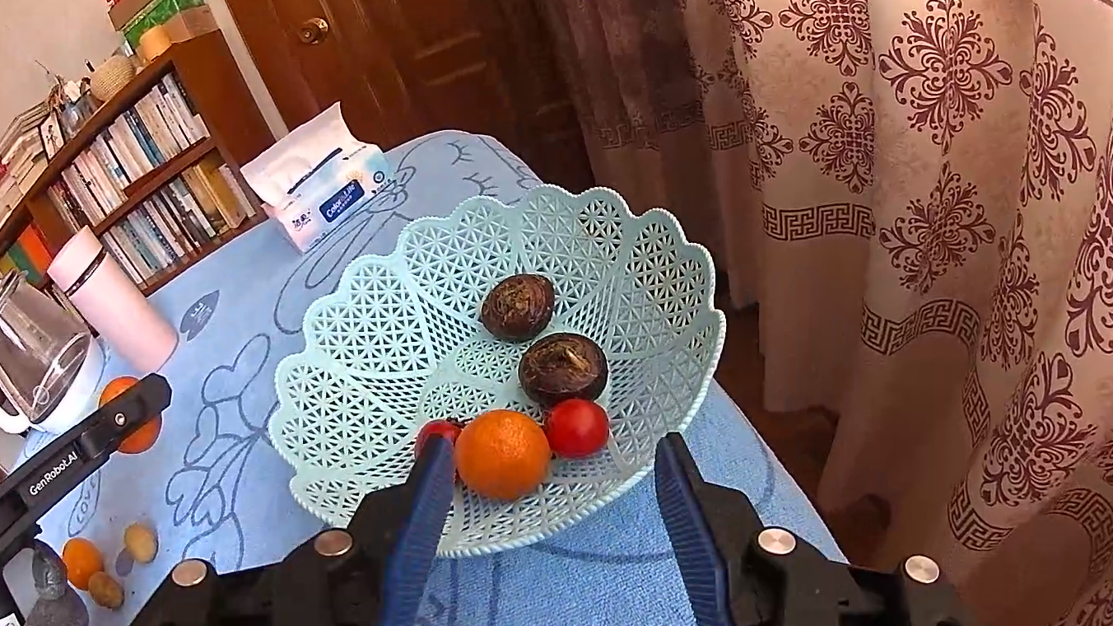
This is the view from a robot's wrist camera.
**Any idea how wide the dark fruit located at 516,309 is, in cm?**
4.0cm

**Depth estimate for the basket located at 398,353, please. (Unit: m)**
0.282m

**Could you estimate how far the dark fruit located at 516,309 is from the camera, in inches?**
10.5in

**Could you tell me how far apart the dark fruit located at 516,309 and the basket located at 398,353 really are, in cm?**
7.6cm

